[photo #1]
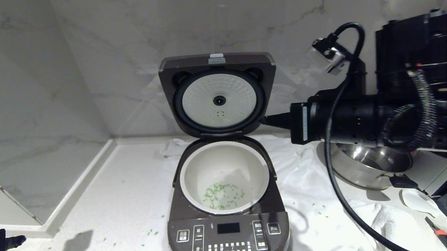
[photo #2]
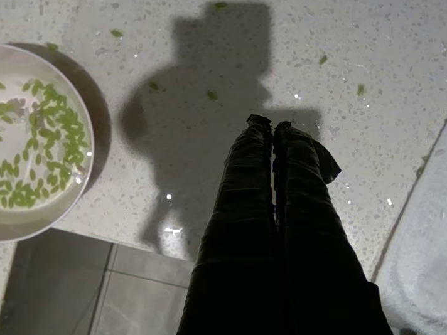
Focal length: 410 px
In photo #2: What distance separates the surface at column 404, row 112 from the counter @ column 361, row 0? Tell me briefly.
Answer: It's about 9.8 cm.
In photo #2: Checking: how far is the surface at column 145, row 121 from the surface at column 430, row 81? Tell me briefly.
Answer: 23.6 cm
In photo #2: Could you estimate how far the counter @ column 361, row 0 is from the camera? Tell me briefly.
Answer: The depth is 32.4 cm.
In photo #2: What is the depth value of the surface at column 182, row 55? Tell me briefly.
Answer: It's about 31.5 cm away.
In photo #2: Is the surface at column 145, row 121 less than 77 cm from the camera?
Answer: yes
